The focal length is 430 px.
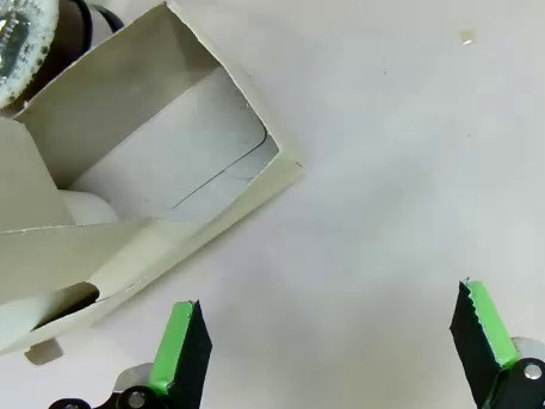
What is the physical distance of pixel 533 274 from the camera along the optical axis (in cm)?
21.0

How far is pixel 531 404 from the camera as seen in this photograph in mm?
71

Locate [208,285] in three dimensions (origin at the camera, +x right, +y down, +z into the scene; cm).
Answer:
(-3.8, 4.8, 25.2)

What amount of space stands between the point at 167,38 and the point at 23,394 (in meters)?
0.288

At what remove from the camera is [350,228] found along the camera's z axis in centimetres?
23.5

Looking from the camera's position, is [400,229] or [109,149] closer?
[400,229]

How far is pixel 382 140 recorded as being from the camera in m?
0.234

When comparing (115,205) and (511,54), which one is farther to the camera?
(115,205)

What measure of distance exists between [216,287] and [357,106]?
0.436 ft

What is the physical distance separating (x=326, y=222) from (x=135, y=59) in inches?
5.24

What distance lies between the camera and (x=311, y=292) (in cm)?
23.8

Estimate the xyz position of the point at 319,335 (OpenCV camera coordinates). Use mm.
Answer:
(26, 74, 236)

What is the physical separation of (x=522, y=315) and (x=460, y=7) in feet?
0.611

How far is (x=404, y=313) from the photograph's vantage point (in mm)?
226

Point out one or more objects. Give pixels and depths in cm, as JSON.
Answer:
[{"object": "bench", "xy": [460, 142], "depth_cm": 22.4}]

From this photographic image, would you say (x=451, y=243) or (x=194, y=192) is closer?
(x=451, y=243)

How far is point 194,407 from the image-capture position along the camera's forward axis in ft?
0.363

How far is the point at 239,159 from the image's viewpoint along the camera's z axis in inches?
9.89
